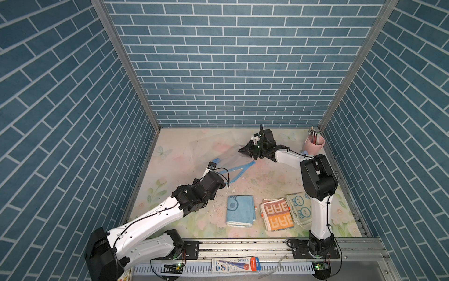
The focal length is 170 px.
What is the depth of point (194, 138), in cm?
118.7
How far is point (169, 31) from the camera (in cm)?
80.1
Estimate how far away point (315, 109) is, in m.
1.161
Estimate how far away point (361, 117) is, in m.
0.892
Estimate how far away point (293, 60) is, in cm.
90.4
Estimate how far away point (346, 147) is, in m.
1.008
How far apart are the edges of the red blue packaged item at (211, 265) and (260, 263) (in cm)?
20.5
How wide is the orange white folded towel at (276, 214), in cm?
14.2
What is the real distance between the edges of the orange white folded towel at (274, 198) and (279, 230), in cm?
14.4
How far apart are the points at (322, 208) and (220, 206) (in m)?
0.480
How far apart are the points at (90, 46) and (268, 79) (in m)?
0.827
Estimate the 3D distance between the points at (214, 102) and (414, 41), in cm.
92.6
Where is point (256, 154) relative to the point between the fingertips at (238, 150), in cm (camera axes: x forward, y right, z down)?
-8.8, 9.2, 1.8
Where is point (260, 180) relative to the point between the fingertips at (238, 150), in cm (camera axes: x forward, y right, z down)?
-0.2, 12.3, 16.8
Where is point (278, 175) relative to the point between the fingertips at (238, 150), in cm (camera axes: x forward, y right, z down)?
2.0, 23.1, 14.5
